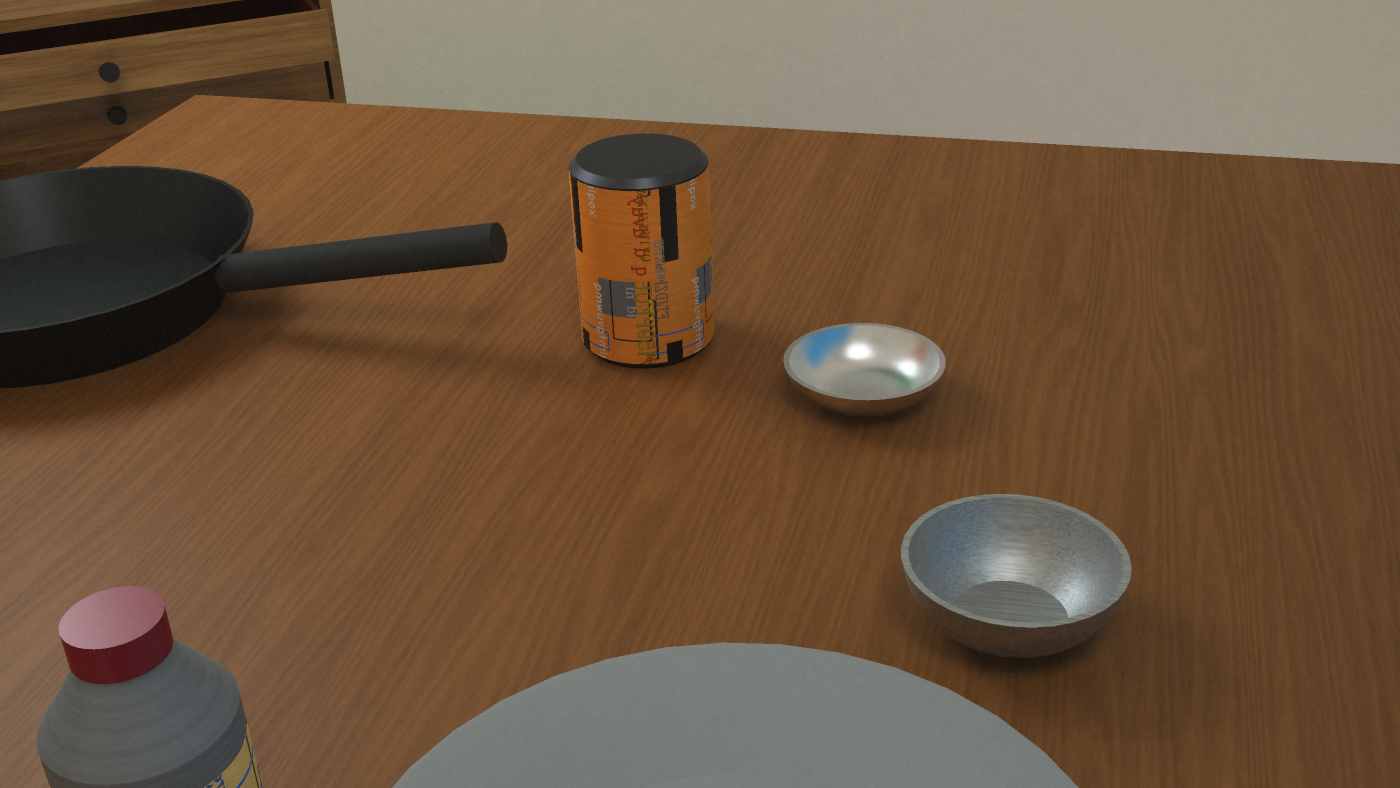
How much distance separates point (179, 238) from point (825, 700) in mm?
603

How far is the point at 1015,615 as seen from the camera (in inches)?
24.89

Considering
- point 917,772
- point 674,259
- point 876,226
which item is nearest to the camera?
point 917,772

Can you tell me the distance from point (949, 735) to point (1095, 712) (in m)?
0.068

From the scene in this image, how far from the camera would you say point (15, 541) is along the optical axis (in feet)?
2.332

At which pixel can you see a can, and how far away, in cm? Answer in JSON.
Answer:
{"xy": [643, 249], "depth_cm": 79.5}

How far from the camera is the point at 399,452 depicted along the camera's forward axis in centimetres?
76.8

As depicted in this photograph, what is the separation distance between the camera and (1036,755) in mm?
539

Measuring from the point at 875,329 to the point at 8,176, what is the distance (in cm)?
197.5

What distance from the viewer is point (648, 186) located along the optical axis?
779 mm

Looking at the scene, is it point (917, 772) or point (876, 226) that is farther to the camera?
point (876, 226)

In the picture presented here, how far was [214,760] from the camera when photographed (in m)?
0.463

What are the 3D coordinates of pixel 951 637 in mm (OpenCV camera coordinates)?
(103, 99, 628)

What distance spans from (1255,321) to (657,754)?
0.472 m

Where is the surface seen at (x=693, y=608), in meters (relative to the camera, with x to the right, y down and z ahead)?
(-0.003, 0.091, 0.650)

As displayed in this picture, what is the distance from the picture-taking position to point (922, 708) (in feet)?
1.856

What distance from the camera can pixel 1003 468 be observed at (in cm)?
73.6

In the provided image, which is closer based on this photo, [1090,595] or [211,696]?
[211,696]
